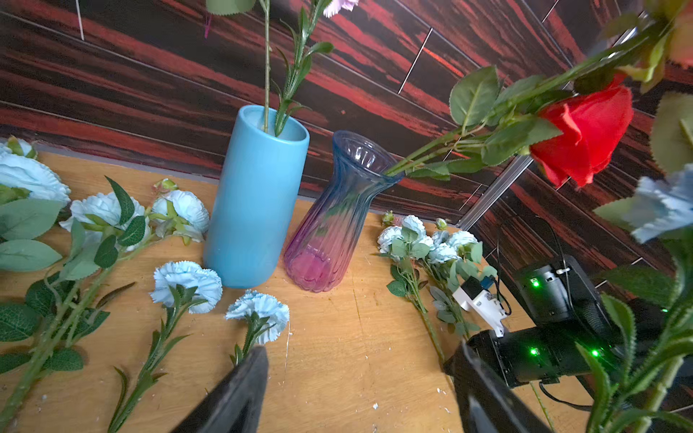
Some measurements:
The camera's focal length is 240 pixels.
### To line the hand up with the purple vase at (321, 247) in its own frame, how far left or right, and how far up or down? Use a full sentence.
It's 4.6 cm left and 9.7 cm down in the gripper's frame.

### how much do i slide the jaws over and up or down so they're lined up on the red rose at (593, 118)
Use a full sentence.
Move 15.8 cm right and 7.2 cm up to align with the red rose at (593, 118).

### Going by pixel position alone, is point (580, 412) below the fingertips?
Yes.

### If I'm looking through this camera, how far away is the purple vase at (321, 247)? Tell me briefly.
33.8 cm from the camera.

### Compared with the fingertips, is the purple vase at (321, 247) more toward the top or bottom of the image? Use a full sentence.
The purple vase at (321, 247) is nearer the top of the image than the fingertips.

